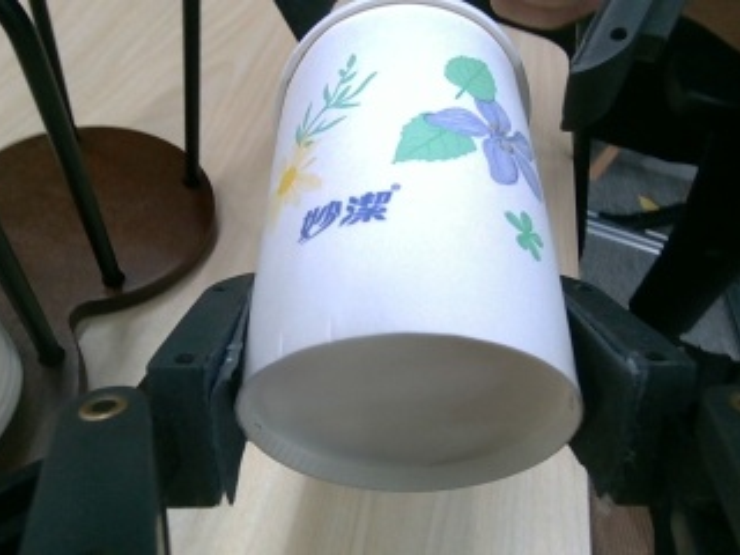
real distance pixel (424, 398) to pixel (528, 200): 34 mm.
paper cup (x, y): (410, 262)
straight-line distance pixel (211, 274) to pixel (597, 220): 1300 mm.
